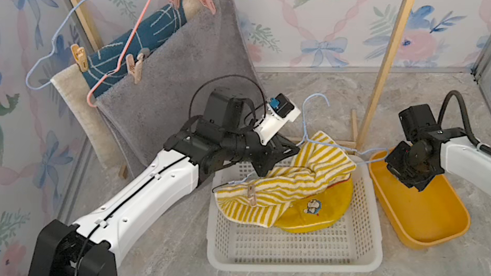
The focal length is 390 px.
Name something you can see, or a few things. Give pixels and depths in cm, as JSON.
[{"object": "white perforated plastic basket", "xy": [353, 242], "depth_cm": 87.5}, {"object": "pink wire hanger", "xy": [119, 68], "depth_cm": 65.5}, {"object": "grey terry towel", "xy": [209, 53], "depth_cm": 85.0}, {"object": "beige towel", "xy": [73, 85], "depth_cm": 71.3}, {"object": "dark teal patterned towel", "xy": [105, 62], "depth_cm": 73.1}, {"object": "orange clothespin", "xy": [79, 53], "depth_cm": 66.6}]
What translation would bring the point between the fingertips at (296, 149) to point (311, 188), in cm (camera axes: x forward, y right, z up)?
2.1, 3.1, -8.3
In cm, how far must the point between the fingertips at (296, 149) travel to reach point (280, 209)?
16.0
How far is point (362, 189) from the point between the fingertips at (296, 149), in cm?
20.9
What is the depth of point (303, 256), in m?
0.864
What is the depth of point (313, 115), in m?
1.126
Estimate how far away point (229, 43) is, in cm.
93.3
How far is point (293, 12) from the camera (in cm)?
111.3
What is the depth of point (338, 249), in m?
0.875
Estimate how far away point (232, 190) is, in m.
0.802
